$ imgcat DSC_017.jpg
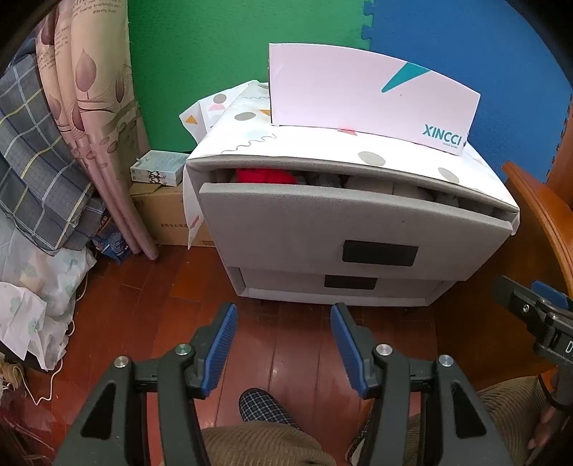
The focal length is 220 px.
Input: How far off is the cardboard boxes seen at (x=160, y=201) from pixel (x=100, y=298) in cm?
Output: Approximately 46 cm.
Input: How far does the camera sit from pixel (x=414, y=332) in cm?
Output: Estimated at 53 cm.
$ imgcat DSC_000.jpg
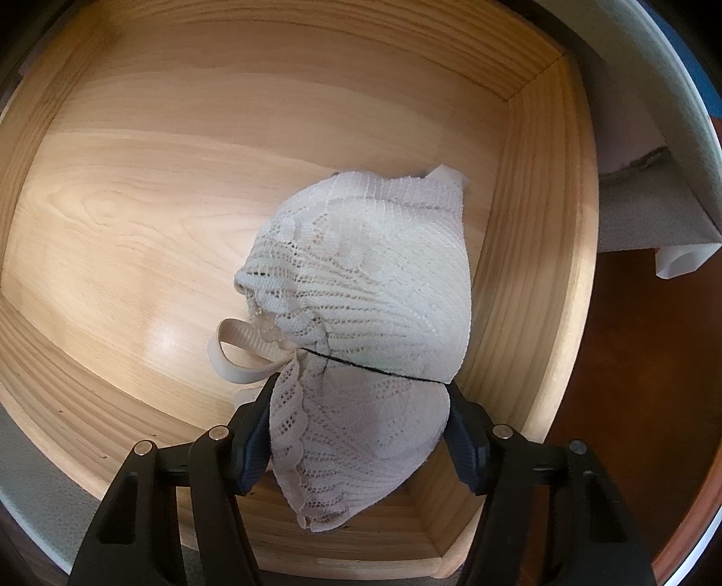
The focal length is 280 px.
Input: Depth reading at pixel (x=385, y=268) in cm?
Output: It's roughly 8 cm from the lens.
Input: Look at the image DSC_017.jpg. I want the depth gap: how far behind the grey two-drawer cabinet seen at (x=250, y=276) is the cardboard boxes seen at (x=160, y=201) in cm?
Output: Approximately 10 cm.
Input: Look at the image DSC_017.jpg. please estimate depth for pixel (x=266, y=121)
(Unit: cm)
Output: It's about 27 cm away.
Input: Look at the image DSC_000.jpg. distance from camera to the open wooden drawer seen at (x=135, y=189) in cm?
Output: I'd estimate 12 cm.
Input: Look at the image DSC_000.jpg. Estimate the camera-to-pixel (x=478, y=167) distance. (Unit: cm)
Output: 15 cm.
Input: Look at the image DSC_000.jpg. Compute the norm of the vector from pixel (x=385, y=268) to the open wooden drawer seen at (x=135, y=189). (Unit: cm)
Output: Close to 17 cm.
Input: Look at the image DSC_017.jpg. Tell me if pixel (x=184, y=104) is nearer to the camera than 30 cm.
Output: No
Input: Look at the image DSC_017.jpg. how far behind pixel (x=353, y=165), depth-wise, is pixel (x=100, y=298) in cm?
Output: Looks like 38 cm.
